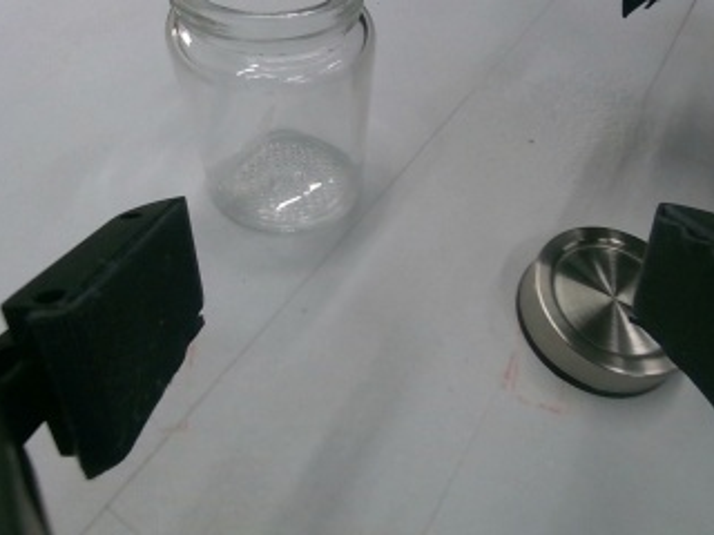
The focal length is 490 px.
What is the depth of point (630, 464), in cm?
18.1
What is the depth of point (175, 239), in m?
0.085
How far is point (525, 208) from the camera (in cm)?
24.9
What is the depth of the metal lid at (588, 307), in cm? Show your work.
Actual size: about 7.0 cm
Endpoints: (569, 230), (610, 392)
Size in the image = sqrt((610 - 569)^2 + (392 - 230)^2) = 167 px
Depth = focal length * actual size / size in the image = 490 * 7.0 / 167 = 20.5 cm
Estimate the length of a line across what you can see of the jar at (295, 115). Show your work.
Actual size: about 6.7 cm
Endpoints: (195, 115), (364, 115)
Size in the image = 364 - 195 = 169 px
